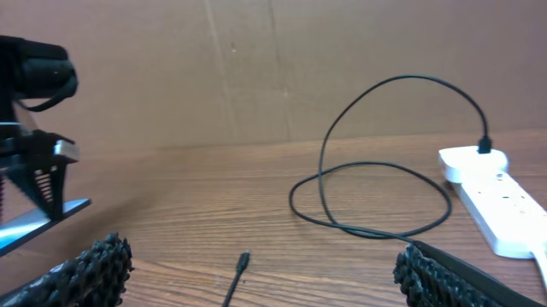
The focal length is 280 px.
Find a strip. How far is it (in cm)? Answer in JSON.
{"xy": [495, 200], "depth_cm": 32.0}
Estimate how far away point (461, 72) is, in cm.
50.2
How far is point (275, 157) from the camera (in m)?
0.59
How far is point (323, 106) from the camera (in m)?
0.60
